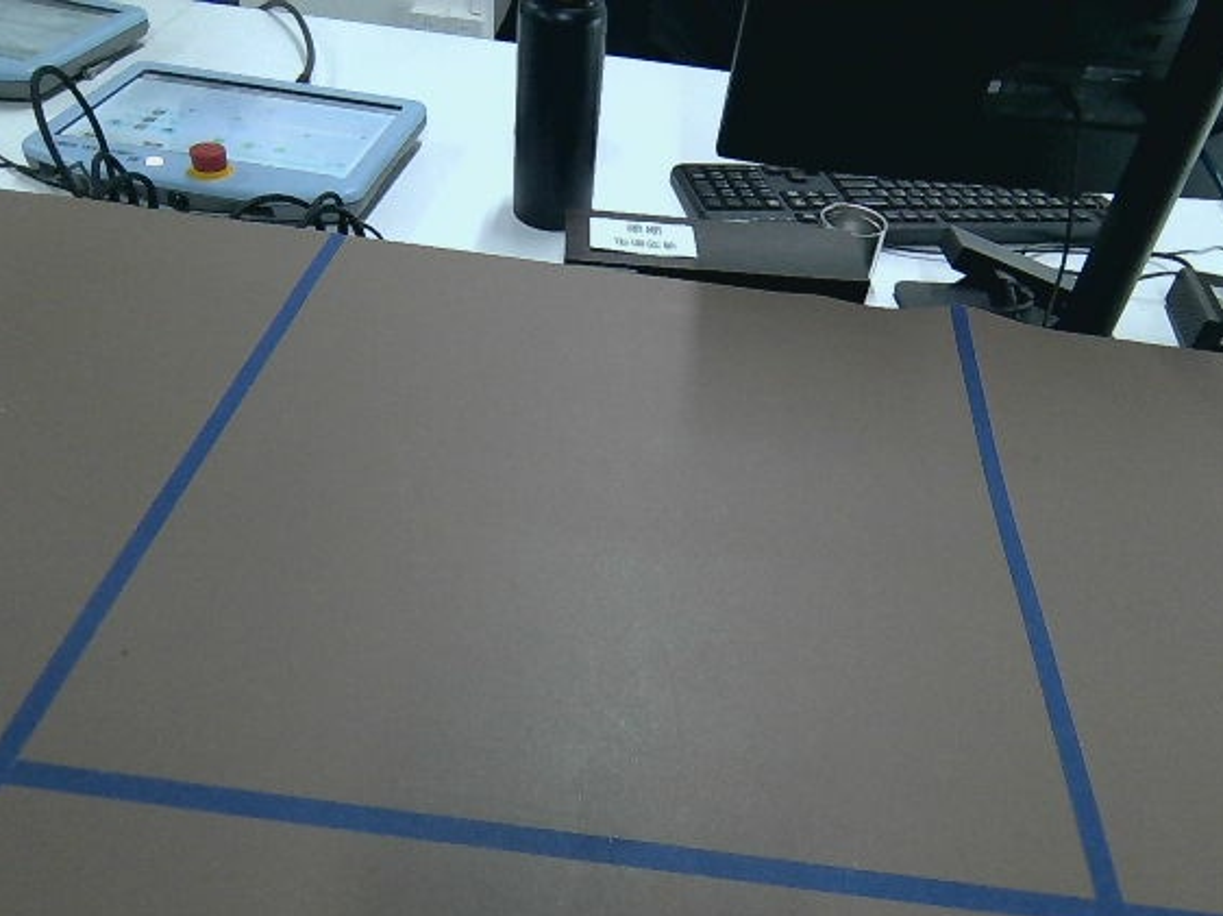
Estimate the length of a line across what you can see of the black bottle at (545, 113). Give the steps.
Actual span ≈ 6.5 cm
Edges: (515, 113), (596, 115)
Span in pixels = √((596 − 515)² + (115 − 113)²) = 81 px
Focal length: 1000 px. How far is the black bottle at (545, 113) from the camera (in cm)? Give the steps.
Distance from the camera = focal length × actual span ÷ span in pixels = 1000 × 6.5 ÷ 81 = 80.2 cm
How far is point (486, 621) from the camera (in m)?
0.423
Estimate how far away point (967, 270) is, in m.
0.796
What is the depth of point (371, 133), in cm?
91.0
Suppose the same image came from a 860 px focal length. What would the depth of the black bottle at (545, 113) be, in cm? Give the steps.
Distance from the camera = focal length × actual span ÷ span in pixels = 860 × 6.5 ÷ 81 = 69.0 cm
